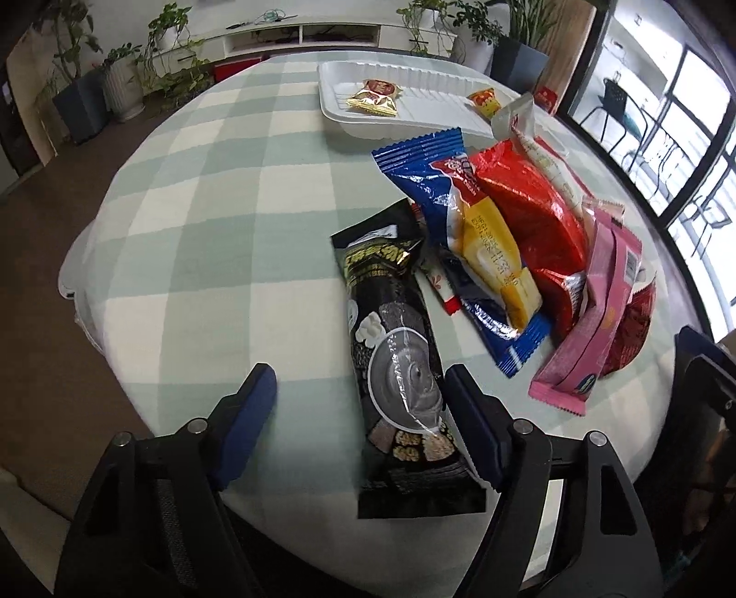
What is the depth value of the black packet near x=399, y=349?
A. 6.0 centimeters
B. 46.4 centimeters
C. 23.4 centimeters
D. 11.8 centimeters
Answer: D
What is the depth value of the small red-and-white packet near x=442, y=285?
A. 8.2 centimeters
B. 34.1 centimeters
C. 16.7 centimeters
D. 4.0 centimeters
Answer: C
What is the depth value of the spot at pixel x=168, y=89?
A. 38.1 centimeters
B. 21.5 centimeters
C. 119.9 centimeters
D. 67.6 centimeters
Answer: C
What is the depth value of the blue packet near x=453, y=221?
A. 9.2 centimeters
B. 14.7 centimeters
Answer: B
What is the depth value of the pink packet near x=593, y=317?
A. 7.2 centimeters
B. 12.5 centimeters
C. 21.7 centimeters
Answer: B
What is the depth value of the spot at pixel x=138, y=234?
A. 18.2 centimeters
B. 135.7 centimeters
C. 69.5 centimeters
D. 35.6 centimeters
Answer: A
